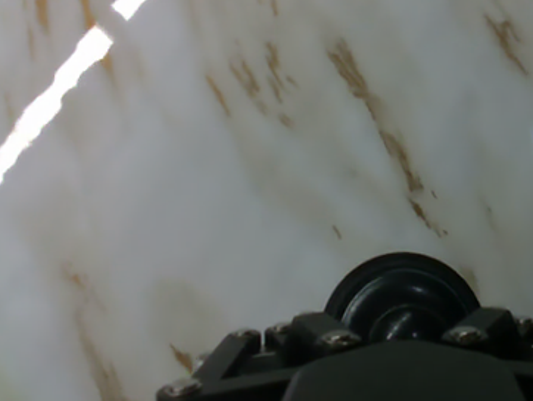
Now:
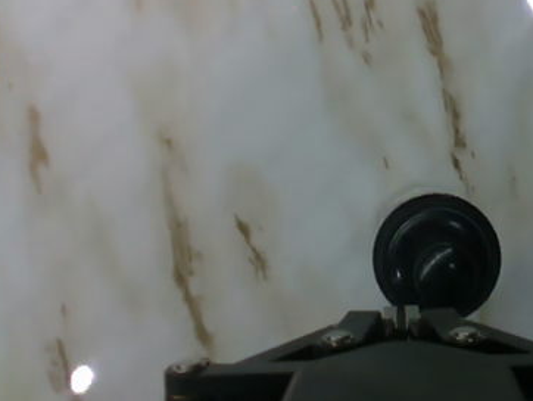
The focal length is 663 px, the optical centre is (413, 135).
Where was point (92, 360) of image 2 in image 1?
out of view
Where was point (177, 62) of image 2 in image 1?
[68, 185]
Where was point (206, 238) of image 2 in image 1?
[142, 383]
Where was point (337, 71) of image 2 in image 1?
[255, 144]
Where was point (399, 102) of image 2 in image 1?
[334, 159]
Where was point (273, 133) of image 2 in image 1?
[196, 234]
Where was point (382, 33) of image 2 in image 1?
[294, 90]
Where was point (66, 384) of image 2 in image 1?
out of view
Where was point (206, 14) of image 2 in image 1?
[92, 122]
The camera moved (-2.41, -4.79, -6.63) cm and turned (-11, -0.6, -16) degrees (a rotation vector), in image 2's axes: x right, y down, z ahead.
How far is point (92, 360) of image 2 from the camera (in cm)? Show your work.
Match in image 1: out of view, so can't triangulate
Depth ≈ 42.1 cm
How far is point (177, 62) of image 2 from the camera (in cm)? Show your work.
Match in image 1: (68, 185)
Lens distortion: small
With the camera's turn undone = (68, 185) rotated by (11, 0.6, 16) degrees = (88, -39)
Shift in y = -39 - 62 = -101 px
Pixels from centre = -39 - 135 = -174 px
Depth = (focal length · move down - pixels from centre · move ahead) / shift = (663 · (-4.79) - (-174) · (-6.63)) / (-101) = (-3175.77 - 1153.62) / (-101) = -4329.39 / (-101) = 42.9 cm
